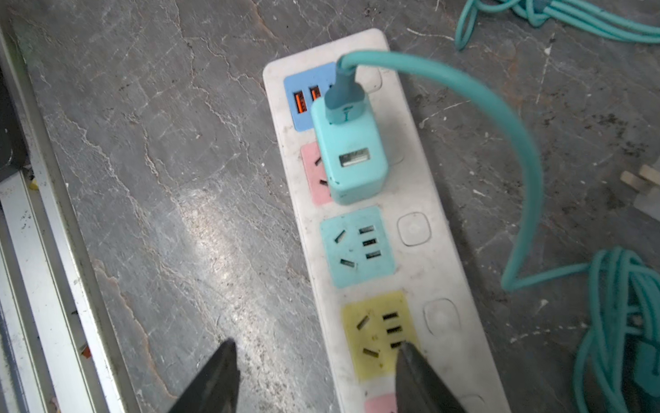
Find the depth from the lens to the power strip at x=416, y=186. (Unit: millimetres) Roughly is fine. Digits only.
167
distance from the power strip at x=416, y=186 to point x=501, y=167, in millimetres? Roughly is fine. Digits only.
68
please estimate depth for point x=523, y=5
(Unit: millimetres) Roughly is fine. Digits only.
199
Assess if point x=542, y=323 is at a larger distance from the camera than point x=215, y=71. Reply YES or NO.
NO
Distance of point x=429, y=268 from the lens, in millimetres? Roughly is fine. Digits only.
162
